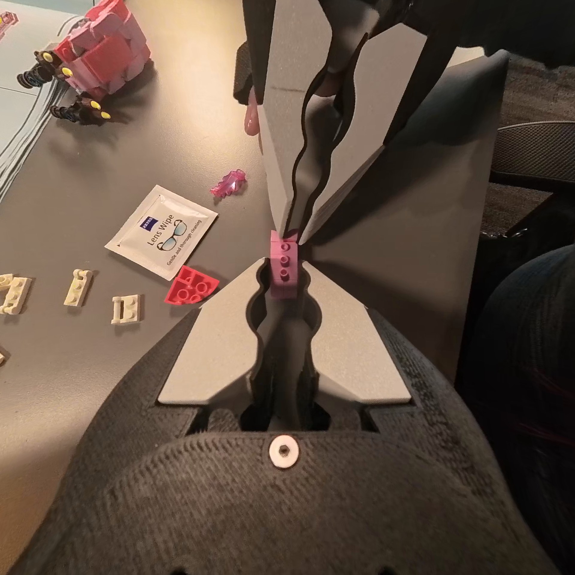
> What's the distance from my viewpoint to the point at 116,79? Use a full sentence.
From the viewpoint of this photo, the point at 116,79 is 18.5 cm away.
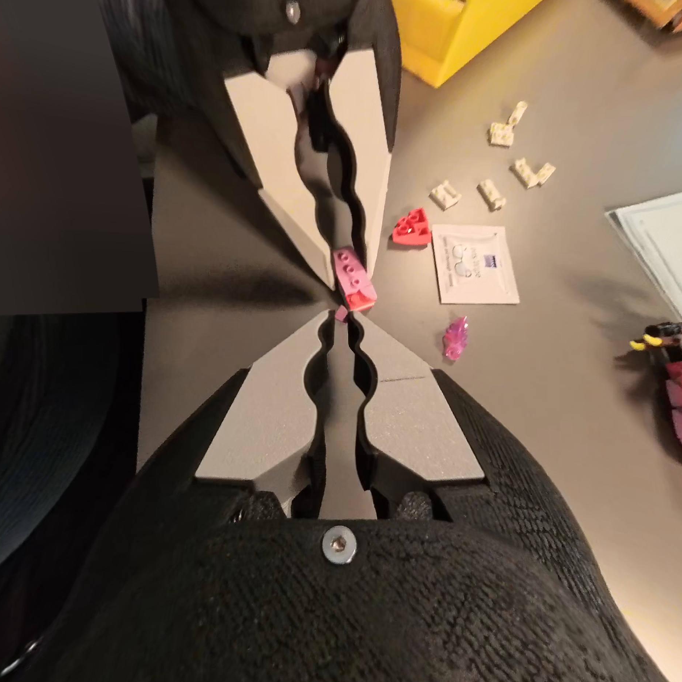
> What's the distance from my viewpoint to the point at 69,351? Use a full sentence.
From the viewpoint of this photo, the point at 69,351 is 19.5 cm away.
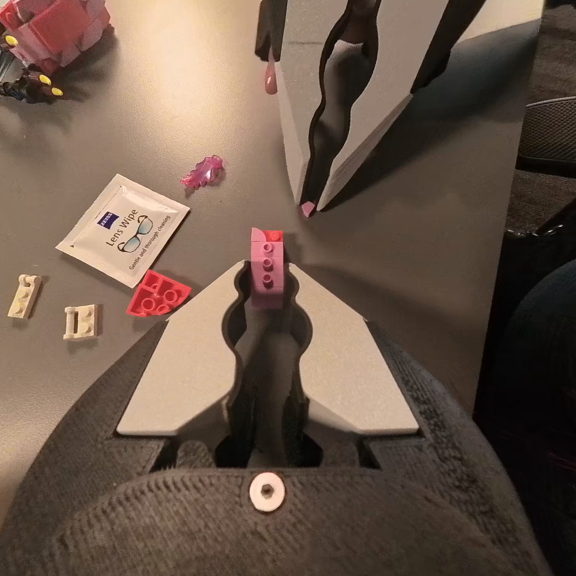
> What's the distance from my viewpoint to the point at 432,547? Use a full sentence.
From the viewpoint of this photo, the point at 432,547 is 4.4 cm away.
